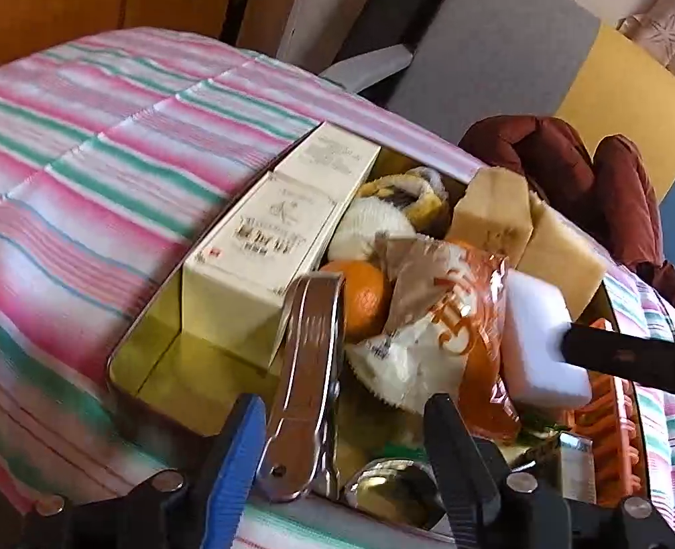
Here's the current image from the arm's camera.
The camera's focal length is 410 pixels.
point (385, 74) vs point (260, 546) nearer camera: point (260, 546)
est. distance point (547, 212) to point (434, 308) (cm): 15.4
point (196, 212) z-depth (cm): 26.0
